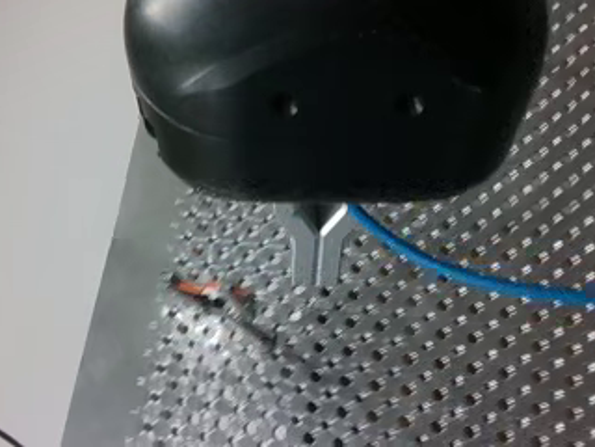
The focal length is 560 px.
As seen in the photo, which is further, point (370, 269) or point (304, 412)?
point (370, 269)

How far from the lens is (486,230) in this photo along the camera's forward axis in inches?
15.85

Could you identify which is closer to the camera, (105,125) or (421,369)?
(421,369)

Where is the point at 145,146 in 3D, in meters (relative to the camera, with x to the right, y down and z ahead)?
(-0.125, -0.064, 0.463)

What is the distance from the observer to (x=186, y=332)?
40.2 cm

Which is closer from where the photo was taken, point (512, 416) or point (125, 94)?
point (512, 416)

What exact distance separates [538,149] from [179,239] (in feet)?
0.891

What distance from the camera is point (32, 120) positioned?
1.627 ft

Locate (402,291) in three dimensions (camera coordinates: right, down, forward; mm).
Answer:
(72, 47, 393)

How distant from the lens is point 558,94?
434 mm

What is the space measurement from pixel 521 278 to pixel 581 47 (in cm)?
19.2

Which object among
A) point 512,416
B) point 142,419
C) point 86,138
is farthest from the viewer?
point 86,138

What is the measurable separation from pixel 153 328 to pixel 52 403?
0.293 ft

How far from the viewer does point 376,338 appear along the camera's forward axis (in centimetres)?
38.4

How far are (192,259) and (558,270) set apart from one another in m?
0.255

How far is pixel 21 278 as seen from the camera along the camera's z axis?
17.30 inches

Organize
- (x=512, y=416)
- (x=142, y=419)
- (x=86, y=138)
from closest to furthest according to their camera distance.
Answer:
(x=512, y=416) → (x=142, y=419) → (x=86, y=138)

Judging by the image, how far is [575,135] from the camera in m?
0.420

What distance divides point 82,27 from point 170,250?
0.831ft

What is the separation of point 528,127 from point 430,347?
18.0cm

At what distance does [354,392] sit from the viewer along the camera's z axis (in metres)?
0.374

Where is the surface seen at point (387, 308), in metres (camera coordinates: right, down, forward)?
(0.062, 0.058, 0.390)

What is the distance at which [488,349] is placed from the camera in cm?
37.3
